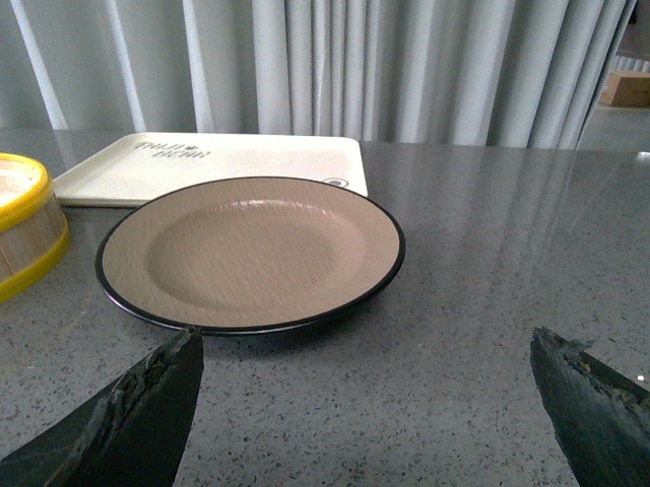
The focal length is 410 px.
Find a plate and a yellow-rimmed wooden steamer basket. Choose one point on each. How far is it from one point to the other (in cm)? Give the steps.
Plate: at (240, 256), depth ~ 32.8 cm
Yellow-rimmed wooden steamer basket: at (35, 233), depth ~ 32.5 cm
Gap across the image ~ 16.7 cm
Depth gap = 32.8 - 32.5 = 0.3 cm
Distance = sqrt(gap across the image**2 + depth gap**2) = sqrt(16.7**2 + 0.3**2) = 16.7 cm
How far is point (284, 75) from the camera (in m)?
0.657
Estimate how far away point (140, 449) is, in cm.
7.2
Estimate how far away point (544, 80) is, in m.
0.647
